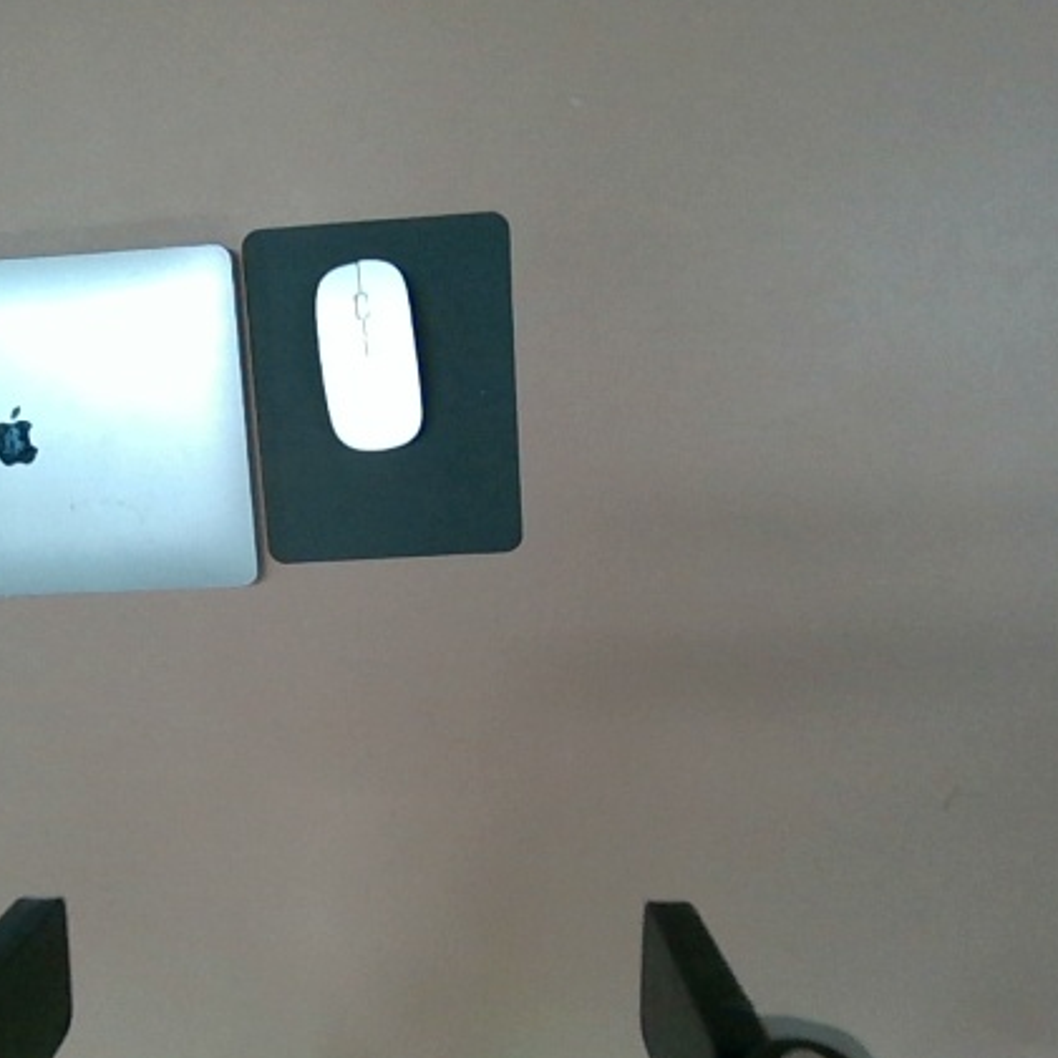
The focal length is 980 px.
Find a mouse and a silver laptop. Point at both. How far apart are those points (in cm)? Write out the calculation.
Mouse: pixel (361, 301), depth ≈ 59.2 cm
Silver laptop: pixel (8, 426), depth ≈ 61.9 cm
Offset in the image plane ≈ 23.7 cm
Depth offset = 61.9 - 59.2 = 2.7 cm
Total distance = √(offset in the image plane² + depth offset²) = √(23.7² + 2.7²) = 23.9 cm
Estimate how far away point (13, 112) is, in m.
0.589
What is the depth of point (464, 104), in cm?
57.7
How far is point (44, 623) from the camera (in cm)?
64.9
